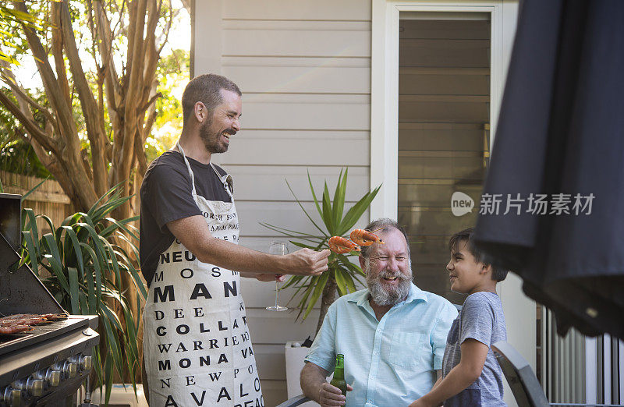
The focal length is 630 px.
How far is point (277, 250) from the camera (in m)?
2.293
